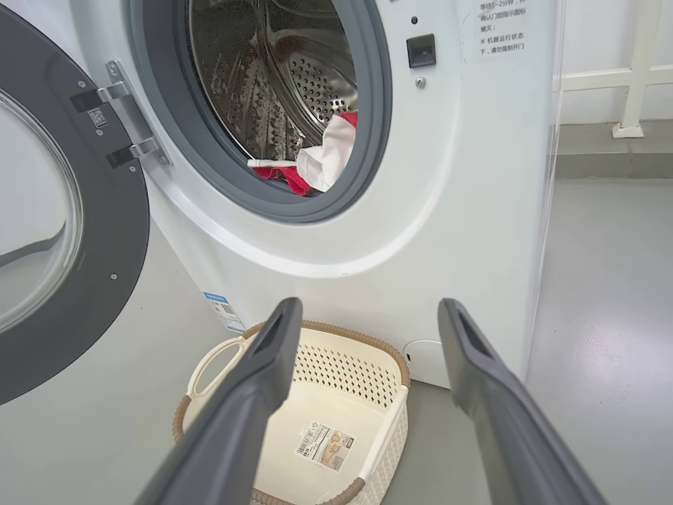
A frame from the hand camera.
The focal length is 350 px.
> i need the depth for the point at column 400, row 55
It's roughly 10.8in from the lens.
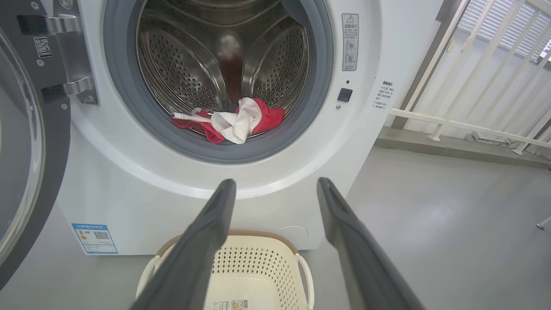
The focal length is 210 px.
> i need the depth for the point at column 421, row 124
It's roughly 60.5in from the lens.
